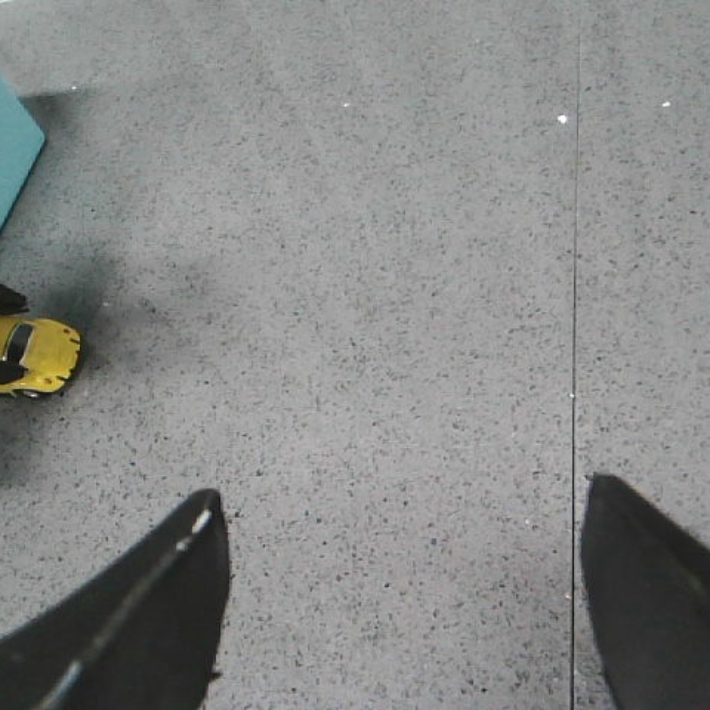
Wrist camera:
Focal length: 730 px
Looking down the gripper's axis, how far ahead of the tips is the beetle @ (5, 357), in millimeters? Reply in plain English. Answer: The beetle @ (5, 357) lies ahead of the gripper tips, along the gripper axis, by 283mm.
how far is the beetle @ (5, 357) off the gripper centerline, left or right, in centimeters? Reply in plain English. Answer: To line the gripper up with the beetle @ (5, 357), it needs to move 22.7cm to the left.
